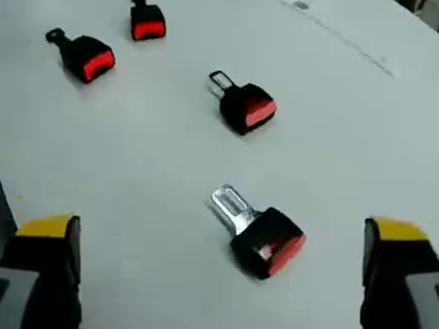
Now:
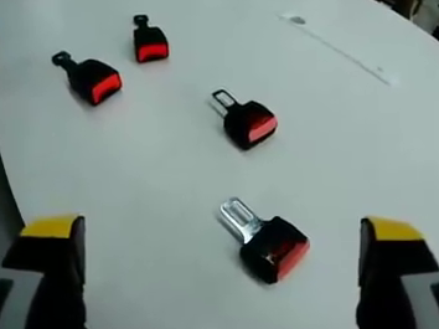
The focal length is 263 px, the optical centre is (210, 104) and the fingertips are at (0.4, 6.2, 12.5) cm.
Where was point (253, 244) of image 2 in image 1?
[246, 236]
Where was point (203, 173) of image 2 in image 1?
[197, 158]
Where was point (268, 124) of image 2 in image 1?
[266, 109]
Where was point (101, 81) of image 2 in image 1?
[93, 58]
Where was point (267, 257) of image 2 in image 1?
[259, 251]
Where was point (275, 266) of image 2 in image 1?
[268, 260]
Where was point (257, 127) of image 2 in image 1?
[254, 111]
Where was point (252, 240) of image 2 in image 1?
[244, 231]
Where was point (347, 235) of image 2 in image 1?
[347, 231]
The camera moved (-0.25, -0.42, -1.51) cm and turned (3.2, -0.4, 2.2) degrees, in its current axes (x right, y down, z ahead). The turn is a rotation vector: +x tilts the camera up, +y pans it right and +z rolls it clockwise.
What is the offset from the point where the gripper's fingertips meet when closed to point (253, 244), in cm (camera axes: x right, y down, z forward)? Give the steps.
In image 1: (246, 236)
Lens distortion: too large to triangulate
Depth by eye ≈ 19.5 cm
Right of the camera ≈ 3.6 cm
Down from the camera ≈ 11.7 cm
From the fingertips = (right, down, depth) − fingertips = (3.6, 11.7, 19.5) − (0.4, 6.2, 12.5) = (3.2, 5.5, 7.0) cm
Would closing now pinch that exact spot? no
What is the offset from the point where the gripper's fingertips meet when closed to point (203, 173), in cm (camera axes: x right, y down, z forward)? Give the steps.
In image 1: (197, 158)
Lens distortion: small
With the camera's turn undone = (197, 158) rotated by (-3.2, 0.4, -2.2) degrees = (201, 174)
Parallax in x = 201 − 203 = -2 px, too small to triangulate
Depth by eye ≈ 26.4 cm
Right of the camera = (x − centre x) × depth ÷ focal length = (203 − 210) × 26.4 ÷ 263 = -0.7 cm
Down from the camera = (y − centre y) × depth ÷ focal length = (173 − 104) × 26.4 ÷ 263 = 6.9 cm
From the fingertips = (right, down, depth) − fingertips = (-0.7, 6.9, 26.4) − (0.4, 6.2, 12.5) = (-1.1, 0.7, 13.9) cm
Would closing now pinch that exact spot? no
